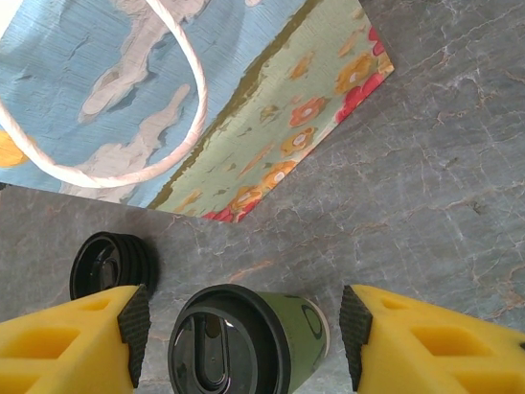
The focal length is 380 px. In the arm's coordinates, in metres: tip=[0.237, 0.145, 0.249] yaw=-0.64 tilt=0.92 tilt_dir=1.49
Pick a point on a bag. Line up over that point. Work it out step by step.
Bag: at (90, 73)
Spot straight below the gripper: (424, 280)
Error right in the picture ≈ -0.088 m
Error up in the picture ≈ 0.095 m
Picture right, in the arm's axes = (cos(yaw), sin(yaw)) = (cos(-0.64), sin(-0.64)) = (0.802, -0.597)
Picture up, in the arm's axes = (-sin(yaw), cos(yaw)) = (0.597, 0.802)
Move = error right × picture right + error up × picture up = -0.088 × (0.802, -0.597) + 0.095 × (0.597, 0.802) = (-0.014, 0.129) m
Goal = tip + move = (0.237, 0.145) + (-0.014, 0.129) = (0.223, 0.274) m
Length of the move = √((-0.014)² + 0.129²) = 0.130 m
Lined up before the move (within 0.02 m)? 0.130 ≥ 0.02, so no
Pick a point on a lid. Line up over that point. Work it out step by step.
Lid: at (222, 351)
Spot straight below the gripper: (424, 280)
Error right in the picture ≈ -0.096 m
Error up in the picture ≈ -0.039 m
Picture right, in the arm's axes = (cos(yaw), sin(yaw)) = (cos(-0.64), sin(-0.64)) = (0.802, -0.597)
Picture up, in the arm's axes = (-sin(yaw), cos(yaw)) = (0.597, 0.802)
Move = error right × picture right + error up × picture up = -0.096 × (0.802, -0.597) + (-0.039) × (0.597, 0.802) = (-0.100, 0.026) m
Goal = tip + move = (0.237, 0.145) + (-0.100, 0.026) = (0.137, 0.171) m
Length of the move = √((-0.100)² + 0.026²) = 0.103 m
Lined up before the move (within 0.02 m)? 0.103 ≥ 0.02, so no
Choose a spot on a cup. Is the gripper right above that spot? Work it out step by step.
Cup: at (241, 340)
Spot straight below the gripper: (424, 280)
Error right in the picture ≈ -0.081 m
Error up in the picture ≈ -0.032 m
Picture right, in the arm's axes = (cos(yaw), sin(yaw)) = (cos(-0.64), sin(-0.64)) = (0.802, -0.597)
Picture up, in the arm's axes = (-sin(yaw), cos(yaw)) = (0.597, 0.802)
Move = error right × picture right + error up × picture up = -0.081 × (0.802, -0.597) + (-0.032) × (0.597, 0.802) = (-0.084, 0.023) m
Goal = tip + move = (0.237, 0.145) + (-0.084, 0.023) = (0.153, 0.168) m
Length of the move = √((-0.084)² + 0.023²) = 0.087 m
Lined up (within 0.02 m)? 0.087 ≥ 0.02, so no
